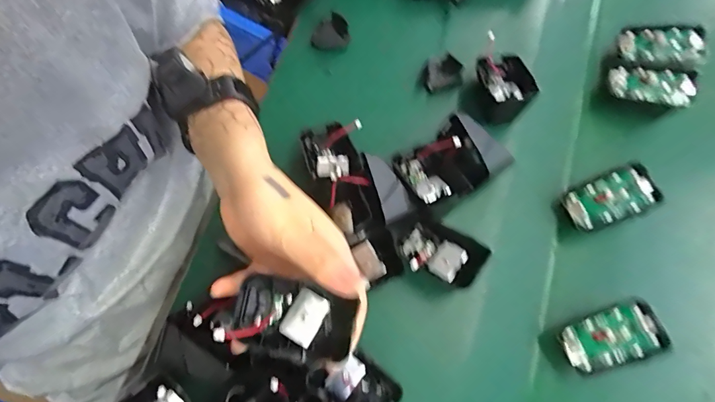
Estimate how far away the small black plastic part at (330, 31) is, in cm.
41.2
